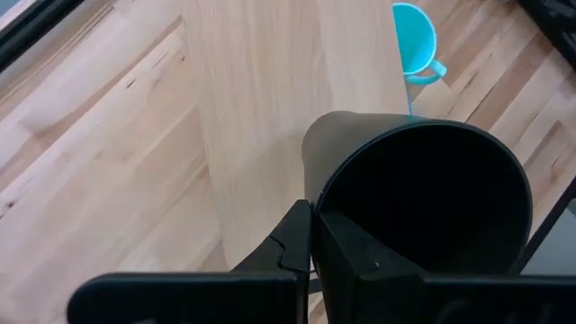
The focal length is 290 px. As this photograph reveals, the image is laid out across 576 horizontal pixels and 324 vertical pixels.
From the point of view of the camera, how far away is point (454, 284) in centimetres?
3.5

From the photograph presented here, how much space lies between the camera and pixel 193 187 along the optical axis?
0.38 m

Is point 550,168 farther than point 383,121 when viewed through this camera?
Yes

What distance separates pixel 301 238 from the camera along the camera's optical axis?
73mm

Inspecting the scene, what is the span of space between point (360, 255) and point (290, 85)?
0.21 meters

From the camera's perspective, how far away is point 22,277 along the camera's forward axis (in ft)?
1.12

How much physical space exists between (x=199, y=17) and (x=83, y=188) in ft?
0.85

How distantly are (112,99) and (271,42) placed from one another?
0.763ft

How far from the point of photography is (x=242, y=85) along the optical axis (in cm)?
25.1

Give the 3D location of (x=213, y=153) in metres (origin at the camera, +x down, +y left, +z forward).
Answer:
(-0.009, 0.064, 0.245)

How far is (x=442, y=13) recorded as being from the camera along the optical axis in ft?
1.48

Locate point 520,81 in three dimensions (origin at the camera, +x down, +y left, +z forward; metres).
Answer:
(-0.139, -0.387, 0.483)

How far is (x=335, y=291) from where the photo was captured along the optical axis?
0.08 m

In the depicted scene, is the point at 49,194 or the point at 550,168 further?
the point at 550,168

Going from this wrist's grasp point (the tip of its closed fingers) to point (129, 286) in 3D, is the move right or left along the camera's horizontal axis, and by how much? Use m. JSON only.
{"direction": "left", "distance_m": 0.029}

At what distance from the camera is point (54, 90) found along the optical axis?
349mm

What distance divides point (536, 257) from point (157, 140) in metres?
0.64

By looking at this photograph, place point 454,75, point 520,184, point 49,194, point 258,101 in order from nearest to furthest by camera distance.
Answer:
1. point 520,184
2. point 258,101
3. point 49,194
4. point 454,75

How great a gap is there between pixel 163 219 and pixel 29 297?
0.572 feet

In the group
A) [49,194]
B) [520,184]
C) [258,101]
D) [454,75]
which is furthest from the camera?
[454,75]

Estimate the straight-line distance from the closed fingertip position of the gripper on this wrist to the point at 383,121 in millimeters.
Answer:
44

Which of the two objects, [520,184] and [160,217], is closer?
[520,184]

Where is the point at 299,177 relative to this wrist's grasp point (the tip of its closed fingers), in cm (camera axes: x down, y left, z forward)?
(-0.7, 0.2, 15.0)

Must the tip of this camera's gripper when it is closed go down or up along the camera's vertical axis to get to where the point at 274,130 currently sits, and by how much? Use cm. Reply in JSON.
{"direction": "up", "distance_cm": 4.9}

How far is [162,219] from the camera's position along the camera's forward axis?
373 millimetres

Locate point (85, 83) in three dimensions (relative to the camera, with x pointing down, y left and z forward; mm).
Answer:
(-100, 251, 356)

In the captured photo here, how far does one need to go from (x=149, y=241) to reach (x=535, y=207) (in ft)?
2.00
